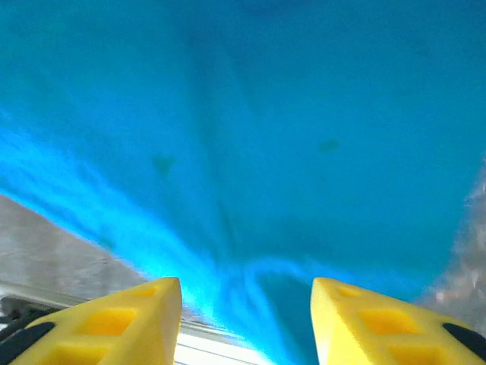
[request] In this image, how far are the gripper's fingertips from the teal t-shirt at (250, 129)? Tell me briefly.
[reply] Right now, the teal t-shirt at (250, 129) is 14.1cm from the gripper tips.
